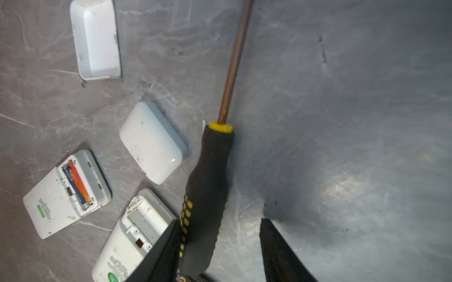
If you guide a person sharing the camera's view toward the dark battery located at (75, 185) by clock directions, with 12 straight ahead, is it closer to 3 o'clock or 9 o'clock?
9 o'clock
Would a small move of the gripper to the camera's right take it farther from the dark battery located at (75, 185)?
yes
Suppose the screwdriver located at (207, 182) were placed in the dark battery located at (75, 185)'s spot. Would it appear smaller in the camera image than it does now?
yes
